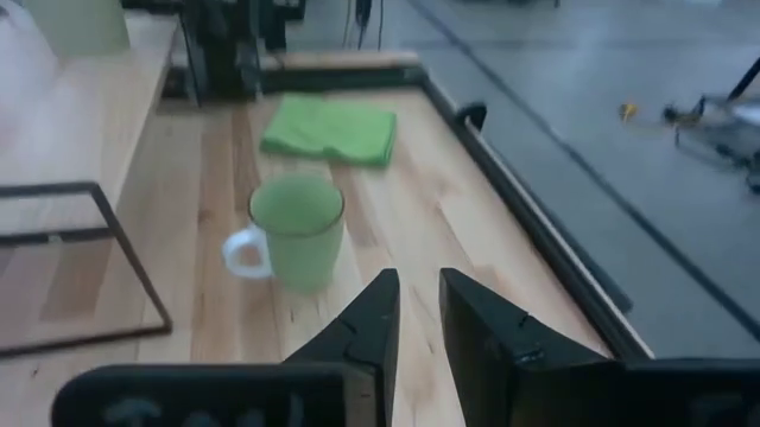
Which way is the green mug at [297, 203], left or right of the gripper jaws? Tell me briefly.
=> Pretty sure it's left.
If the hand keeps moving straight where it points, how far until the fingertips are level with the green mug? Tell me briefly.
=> 0.281 metres along the approach axis.
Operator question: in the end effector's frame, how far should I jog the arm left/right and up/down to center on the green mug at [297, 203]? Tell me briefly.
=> You'd move 0.097 metres left and 0.073 metres down.
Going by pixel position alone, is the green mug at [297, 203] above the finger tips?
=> Yes.
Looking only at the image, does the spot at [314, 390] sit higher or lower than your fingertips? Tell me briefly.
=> In the image, the spot at [314, 390] appears lower than the fingertips.
